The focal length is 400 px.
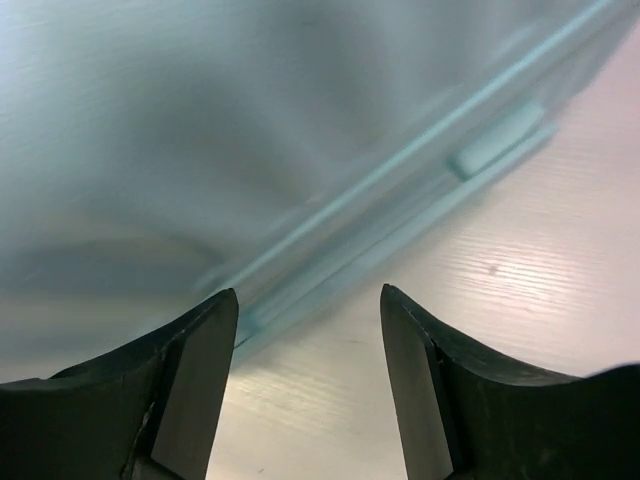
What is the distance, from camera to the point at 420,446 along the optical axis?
3.54 inches

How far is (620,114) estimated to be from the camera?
25.4 centimetres

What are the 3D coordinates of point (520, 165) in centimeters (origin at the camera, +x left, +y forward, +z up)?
(-13.5, 26.5, 4.8)

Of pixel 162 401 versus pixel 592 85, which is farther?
pixel 592 85

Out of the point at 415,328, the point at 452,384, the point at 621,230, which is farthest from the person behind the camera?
the point at 621,230

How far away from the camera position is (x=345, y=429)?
263 mm

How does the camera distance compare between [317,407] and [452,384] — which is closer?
[452,384]

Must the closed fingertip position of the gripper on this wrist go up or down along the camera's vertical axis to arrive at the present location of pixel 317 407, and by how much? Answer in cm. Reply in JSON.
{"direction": "down", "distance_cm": 9.8}

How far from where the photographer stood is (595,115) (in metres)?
0.26

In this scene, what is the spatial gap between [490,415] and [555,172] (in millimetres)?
252

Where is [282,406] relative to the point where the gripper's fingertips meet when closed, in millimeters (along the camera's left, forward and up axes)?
(21, 128, -100)

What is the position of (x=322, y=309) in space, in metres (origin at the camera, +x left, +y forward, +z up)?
(-0.002, 0.284, -0.052)

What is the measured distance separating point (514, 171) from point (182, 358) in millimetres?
251

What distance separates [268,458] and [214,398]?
0.622ft

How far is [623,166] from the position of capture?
245mm

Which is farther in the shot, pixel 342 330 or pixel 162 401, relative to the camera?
pixel 342 330

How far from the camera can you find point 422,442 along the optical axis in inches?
3.46

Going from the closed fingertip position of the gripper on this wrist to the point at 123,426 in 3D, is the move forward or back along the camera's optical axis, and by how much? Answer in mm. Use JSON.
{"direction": "back", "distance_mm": 85}

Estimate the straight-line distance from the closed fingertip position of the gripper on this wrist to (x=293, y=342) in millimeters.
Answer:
148

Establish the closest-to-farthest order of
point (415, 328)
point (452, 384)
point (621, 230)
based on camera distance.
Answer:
point (452, 384)
point (415, 328)
point (621, 230)

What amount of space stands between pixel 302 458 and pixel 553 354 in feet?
0.57

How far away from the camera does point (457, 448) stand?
0.07 meters

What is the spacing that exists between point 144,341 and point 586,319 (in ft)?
0.82

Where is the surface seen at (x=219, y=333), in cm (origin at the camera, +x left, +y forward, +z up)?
(3.1, 12.2, -3.0)

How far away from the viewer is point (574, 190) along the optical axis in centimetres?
25.1

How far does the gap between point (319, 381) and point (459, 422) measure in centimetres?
22.1

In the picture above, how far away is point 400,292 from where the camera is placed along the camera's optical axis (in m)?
0.13
